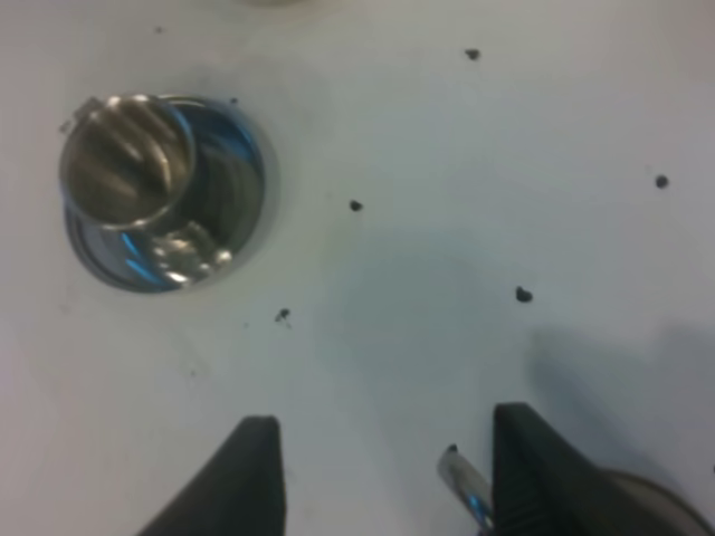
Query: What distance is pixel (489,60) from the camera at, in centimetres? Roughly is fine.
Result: 30 centimetres
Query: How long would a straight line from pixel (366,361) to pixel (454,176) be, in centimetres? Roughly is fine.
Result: 9 centimetres
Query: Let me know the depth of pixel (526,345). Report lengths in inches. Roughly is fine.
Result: 11 inches
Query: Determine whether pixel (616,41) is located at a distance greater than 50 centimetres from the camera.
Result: no
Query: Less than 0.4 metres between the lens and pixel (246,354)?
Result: yes
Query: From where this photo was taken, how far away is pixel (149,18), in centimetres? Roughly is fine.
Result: 34 centimetres
